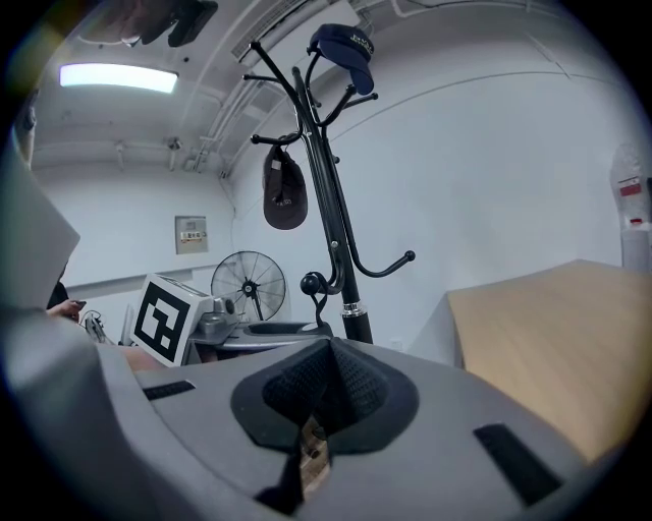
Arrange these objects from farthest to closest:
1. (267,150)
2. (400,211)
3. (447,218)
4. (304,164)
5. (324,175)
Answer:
1. (267,150)
2. (304,164)
3. (400,211)
4. (447,218)
5. (324,175)

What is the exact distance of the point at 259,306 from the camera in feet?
5.618

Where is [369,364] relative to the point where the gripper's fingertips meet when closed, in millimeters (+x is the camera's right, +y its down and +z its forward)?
(28, 0, -38)

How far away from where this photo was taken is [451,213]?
2.609 ft

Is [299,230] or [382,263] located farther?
[299,230]

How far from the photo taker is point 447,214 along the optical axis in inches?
31.93

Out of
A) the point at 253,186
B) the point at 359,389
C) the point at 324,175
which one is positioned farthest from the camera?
the point at 253,186

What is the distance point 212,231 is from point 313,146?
2.641 meters

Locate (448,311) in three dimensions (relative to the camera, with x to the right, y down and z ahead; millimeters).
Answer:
(809, 342, 857)

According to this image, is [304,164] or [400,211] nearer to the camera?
[400,211]

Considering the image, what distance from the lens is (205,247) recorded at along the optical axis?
6.666 ft

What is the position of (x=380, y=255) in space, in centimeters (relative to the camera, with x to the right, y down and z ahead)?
(38.2, -3.8, 109.8)

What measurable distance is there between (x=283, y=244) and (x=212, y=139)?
202.4 cm

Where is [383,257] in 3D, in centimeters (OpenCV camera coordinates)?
(40.2, -2.3, 108.7)

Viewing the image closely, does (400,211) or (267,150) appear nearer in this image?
(400,211)

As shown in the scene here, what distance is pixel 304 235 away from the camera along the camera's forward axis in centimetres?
152.2

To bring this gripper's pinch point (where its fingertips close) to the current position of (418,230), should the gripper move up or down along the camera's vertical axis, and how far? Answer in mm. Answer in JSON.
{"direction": "up", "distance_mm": 257}

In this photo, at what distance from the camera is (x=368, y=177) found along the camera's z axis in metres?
1.080

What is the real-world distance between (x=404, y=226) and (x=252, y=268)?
64.56 inches

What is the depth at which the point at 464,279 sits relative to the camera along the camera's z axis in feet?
2.592

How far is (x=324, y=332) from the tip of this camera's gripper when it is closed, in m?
0.068

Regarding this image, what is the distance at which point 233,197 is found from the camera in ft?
7.919

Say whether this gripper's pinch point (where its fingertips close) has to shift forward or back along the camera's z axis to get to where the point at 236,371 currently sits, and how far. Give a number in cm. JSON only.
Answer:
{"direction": "back", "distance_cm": 4.9}

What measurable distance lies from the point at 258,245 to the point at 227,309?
2.082 metres

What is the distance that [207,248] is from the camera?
6.737ft

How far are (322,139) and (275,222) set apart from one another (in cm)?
25.4

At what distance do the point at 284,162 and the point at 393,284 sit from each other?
3.284 ft
